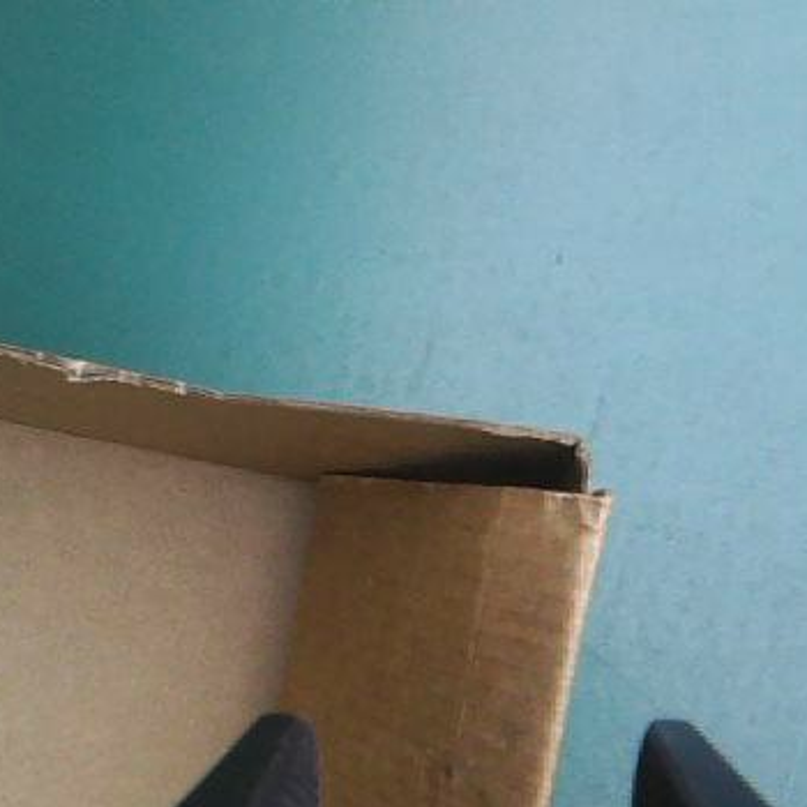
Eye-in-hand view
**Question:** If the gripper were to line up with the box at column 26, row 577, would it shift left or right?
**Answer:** left

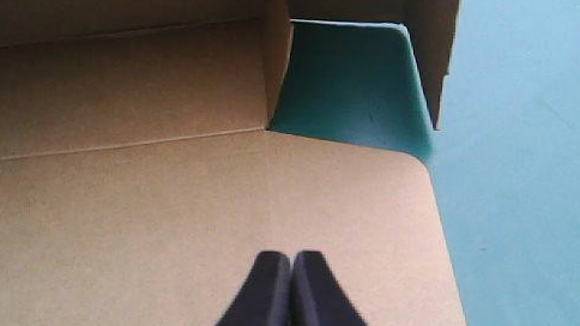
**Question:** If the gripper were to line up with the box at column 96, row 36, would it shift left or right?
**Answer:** left

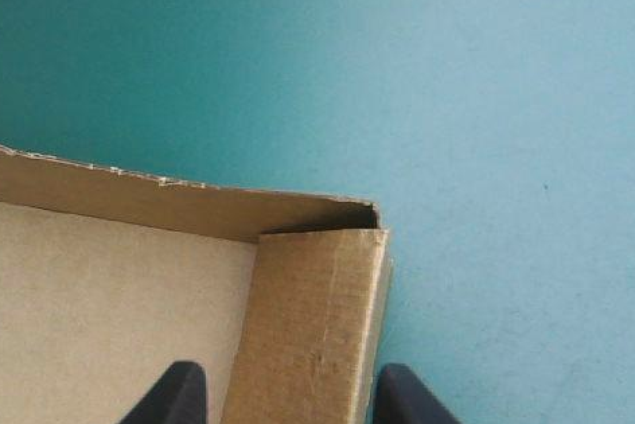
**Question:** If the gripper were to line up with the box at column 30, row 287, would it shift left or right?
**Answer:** left

